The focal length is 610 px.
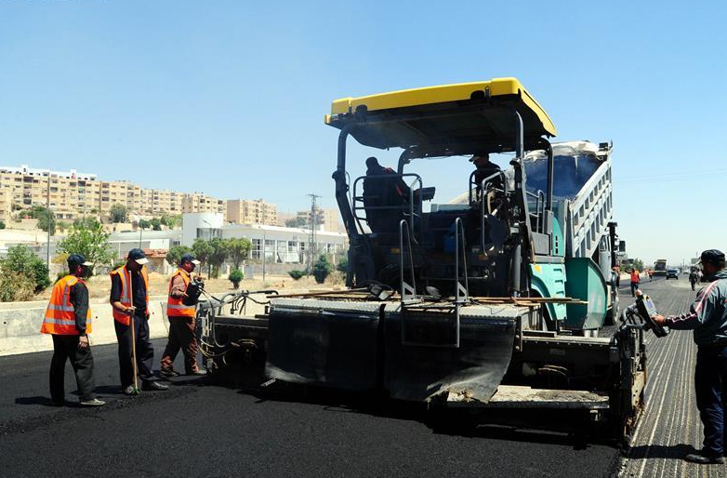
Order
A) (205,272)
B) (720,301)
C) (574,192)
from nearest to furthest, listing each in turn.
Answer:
1. (720,301)
2. (574,192)
3. (205,272)

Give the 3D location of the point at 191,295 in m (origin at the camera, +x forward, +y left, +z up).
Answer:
(6.30, 1.75, -0.57)

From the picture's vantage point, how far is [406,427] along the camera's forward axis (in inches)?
176

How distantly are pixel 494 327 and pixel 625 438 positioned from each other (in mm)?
1122

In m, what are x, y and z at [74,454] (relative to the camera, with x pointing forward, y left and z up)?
(3.95, 1.83, -1.37)

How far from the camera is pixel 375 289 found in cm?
529

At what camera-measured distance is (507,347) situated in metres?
4.33

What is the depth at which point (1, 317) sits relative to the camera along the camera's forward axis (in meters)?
8.62

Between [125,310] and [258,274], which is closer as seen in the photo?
[125,310]

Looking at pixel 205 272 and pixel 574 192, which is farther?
pixel 205 272

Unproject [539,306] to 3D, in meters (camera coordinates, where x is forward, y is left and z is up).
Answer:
(4.82, -1.40, -0.54)

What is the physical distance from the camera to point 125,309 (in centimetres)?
577

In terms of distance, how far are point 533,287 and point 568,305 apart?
1073 mm

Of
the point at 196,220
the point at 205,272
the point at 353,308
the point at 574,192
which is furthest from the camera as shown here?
the point at 196,220

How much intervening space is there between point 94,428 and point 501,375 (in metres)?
2.99

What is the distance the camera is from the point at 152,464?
3.73m

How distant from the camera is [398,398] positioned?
185 inches

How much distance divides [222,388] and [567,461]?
3360 millimetres

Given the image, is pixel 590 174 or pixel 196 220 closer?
pixel 590 174

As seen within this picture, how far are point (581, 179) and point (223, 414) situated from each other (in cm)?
586

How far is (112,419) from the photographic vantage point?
4.80 meters

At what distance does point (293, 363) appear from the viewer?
17.1ft

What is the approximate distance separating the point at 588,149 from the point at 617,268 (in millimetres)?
2060
